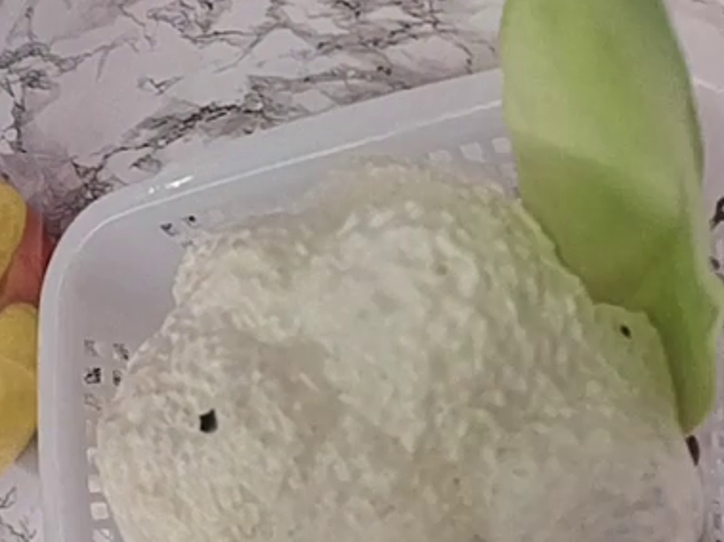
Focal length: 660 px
measured depth of the spot at pixel (671, 125):
8.0 centimetres
the spot at pixel (379, 25) camera range:
33.9 centimetres
the spot at pixel (446, 249) depth from viewpoint:
7.2 centimetres
sensor-to-spot at pixel (90, 411) distance:
23.3 centimetres
the spot at pixel (625, 96)/the spot at pixel (0, 113) farther from lens:
The spot at pixel (0, 113)
distance from camera to the spot at pixel (287, 420):
7.1 centimetres
spatial distance the spot at pixel (671, 125) to the spot at pixel (446, 249):
3.7 centimetres
